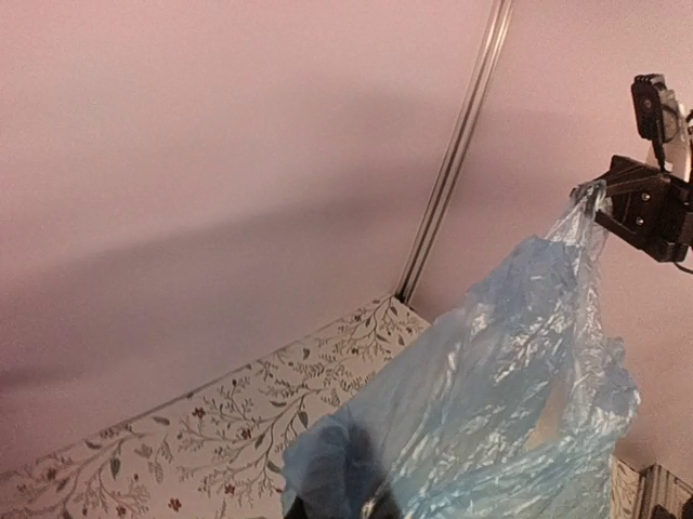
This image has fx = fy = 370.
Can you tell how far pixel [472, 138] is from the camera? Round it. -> Pixel [472, 138] sits about 67cm away.
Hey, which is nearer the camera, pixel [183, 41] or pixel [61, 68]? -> Pixel [61, 68] is the nearer one.
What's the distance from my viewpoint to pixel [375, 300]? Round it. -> Roughly 80cm.
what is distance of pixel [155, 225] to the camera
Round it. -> 33cm, roughly.
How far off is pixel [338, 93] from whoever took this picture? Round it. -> I'd estimate 41cm.
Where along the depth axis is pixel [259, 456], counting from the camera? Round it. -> It's roughly 44cm from the lens.
